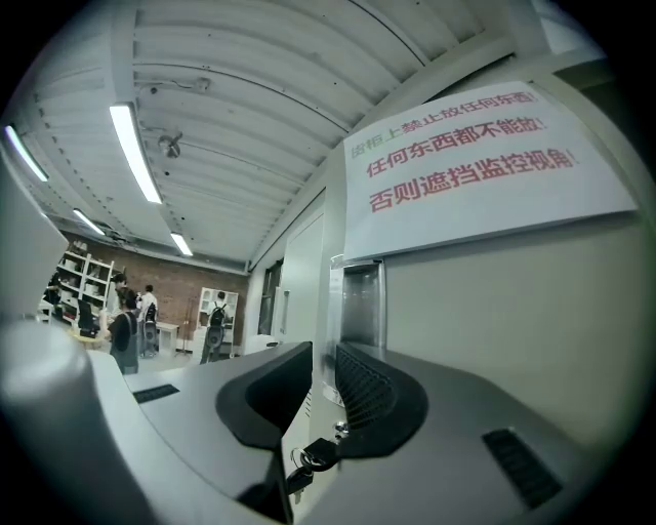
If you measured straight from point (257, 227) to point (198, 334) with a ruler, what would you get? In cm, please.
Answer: Roughly 333.8 cm in a straight line.
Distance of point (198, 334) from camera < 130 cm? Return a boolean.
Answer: false
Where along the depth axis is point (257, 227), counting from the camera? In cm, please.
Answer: Maybe 247.3 cm.
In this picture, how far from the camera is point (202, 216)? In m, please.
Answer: 2.102 m, roughly.
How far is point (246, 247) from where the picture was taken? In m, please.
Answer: Looks like 3.373 m.
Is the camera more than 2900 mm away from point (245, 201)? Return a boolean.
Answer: false
